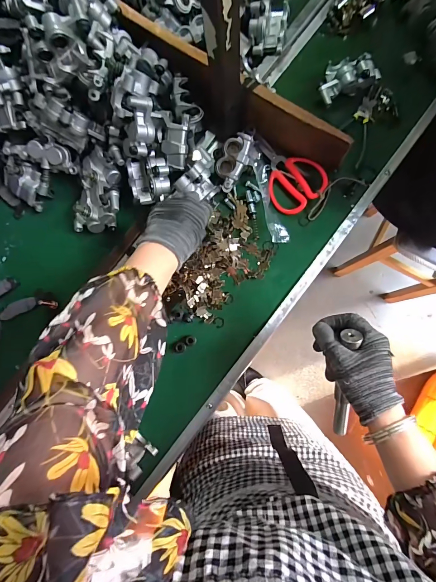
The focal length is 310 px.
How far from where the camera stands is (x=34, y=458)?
0.18 meters

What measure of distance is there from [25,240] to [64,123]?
22.8cm

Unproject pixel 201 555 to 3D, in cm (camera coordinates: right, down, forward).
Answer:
(-1.0, 17.1, 19.8)

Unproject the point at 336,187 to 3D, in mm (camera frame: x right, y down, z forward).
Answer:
(204, -177, 524)

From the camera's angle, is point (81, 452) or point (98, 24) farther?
point (98, 24)

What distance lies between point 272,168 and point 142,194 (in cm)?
23.1

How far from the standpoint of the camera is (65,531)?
132mm

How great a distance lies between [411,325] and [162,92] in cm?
123.9

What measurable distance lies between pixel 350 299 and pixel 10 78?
118.5 centimetres

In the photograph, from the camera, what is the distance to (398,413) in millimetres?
321

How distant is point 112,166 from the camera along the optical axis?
52.1cm

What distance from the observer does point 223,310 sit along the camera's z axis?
0.52 meters

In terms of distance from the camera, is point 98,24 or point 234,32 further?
point 98,24

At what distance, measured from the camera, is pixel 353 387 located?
33.5 cm

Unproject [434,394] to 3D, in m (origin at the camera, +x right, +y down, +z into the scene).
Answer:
(0.740, 0.353, 1.043)

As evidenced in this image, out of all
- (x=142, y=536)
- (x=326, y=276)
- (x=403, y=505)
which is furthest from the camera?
(x=326, y=276)

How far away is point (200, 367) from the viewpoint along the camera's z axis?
1.675 feet

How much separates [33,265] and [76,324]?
1.187ft

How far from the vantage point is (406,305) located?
4.059ft

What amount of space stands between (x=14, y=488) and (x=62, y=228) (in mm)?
491

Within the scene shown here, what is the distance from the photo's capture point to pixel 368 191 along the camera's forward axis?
523mm

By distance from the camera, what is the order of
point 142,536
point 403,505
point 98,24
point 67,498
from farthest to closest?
point 98,24
point 403,505
point 142,536
point 67,498

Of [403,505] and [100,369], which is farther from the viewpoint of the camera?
[403,505]
